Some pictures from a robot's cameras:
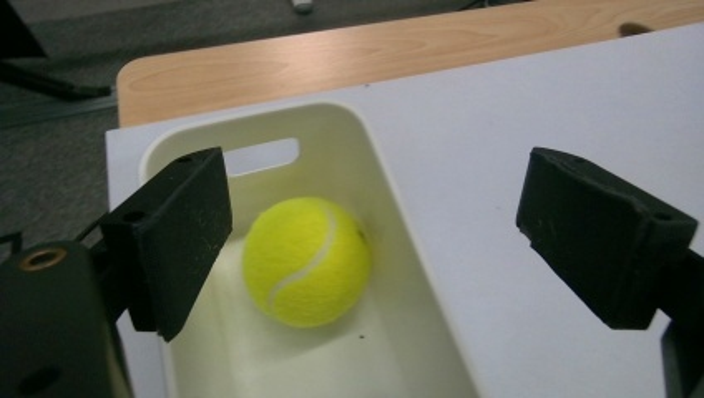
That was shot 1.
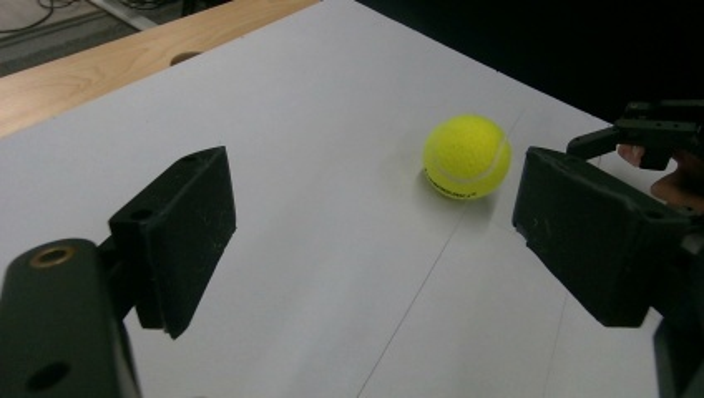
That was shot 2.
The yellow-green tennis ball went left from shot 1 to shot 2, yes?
no

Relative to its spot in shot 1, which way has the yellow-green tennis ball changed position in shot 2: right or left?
right

